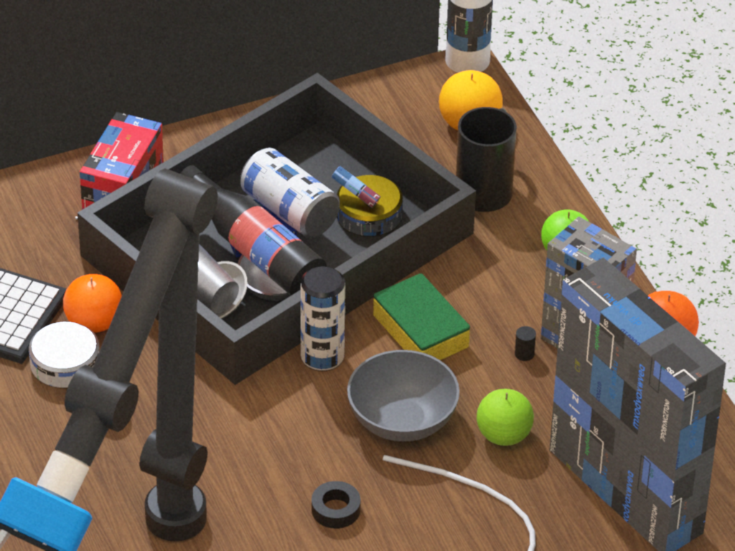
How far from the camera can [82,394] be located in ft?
11.117

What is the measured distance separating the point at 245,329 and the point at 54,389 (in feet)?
0.807

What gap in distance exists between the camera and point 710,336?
5.046m

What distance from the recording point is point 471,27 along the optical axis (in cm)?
426.4

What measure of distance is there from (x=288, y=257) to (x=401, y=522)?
38.4 centimetres

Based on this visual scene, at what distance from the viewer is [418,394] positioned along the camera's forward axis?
12.777 feet

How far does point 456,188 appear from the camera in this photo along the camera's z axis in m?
4.057

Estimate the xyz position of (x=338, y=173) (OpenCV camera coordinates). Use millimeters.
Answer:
(-37, -128, 4072)

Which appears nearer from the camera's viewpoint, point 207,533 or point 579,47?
point 207,533

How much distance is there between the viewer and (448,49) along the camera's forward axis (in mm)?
4314

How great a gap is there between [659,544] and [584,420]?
16.7 centimetres

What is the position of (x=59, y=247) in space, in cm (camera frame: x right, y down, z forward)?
(-38.9, -3.5, 407.5)

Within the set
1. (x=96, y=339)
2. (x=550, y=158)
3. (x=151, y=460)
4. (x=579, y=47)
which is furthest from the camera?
(x=579, y=47)

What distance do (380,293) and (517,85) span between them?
1.549 metres

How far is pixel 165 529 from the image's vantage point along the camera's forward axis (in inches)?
146.23

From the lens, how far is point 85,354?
3.894m

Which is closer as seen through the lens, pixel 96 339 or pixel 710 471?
pixel 710 471

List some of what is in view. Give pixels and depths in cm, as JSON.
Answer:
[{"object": "cylinder", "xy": [525, 343], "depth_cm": 392.3}, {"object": "mug", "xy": [487, 156], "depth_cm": 406.4}]
